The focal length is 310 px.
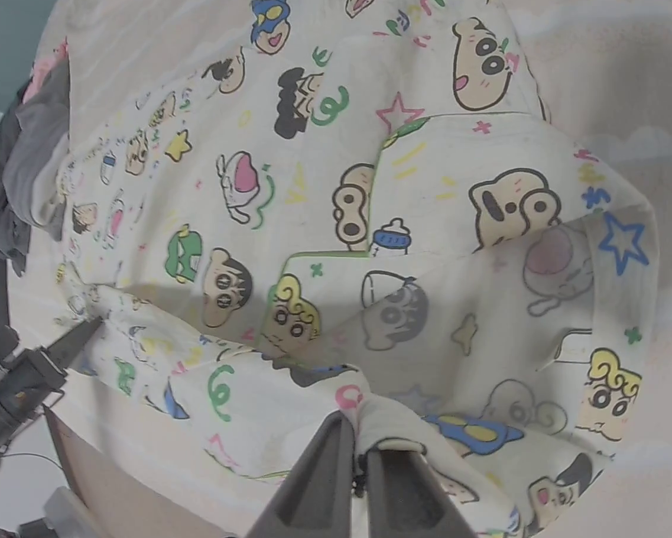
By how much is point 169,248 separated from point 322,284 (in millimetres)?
148

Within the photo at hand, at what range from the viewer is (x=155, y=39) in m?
0.26

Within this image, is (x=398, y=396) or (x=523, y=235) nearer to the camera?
(x=523, y=235)

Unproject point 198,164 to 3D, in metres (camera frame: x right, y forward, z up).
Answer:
(-0.103, 0.211, 0.077)

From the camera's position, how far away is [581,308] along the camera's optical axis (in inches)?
4.43

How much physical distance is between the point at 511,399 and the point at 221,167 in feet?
0.74

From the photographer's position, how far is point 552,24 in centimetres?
10.7

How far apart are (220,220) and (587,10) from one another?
258 millimetres

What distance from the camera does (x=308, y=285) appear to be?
0.17 m

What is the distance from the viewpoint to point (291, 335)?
17.6 centimetres

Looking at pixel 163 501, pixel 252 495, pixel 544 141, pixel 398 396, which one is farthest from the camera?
pixel 163 501

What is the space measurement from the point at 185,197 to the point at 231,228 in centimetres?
6.1

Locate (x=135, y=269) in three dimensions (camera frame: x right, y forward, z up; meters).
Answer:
(-0.181, 0.250, -0.002)

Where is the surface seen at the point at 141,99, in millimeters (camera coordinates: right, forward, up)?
(-193, 245, 163)

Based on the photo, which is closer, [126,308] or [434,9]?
[434,9]

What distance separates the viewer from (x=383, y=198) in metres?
0.14

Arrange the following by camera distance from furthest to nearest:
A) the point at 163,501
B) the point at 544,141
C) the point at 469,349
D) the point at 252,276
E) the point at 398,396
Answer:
1. the point at 163,501
2. the point at 252,276
3. the point at 398,396
4. the point at 469,349
5. the point at 544,141

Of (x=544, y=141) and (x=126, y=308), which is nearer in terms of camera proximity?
(x=544, y=141)

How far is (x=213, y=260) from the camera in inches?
7.85

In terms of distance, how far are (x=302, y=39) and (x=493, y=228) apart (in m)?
0.16

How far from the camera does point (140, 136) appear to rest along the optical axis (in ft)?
0.81

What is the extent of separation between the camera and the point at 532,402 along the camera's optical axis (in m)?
0.12

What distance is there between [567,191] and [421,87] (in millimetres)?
88
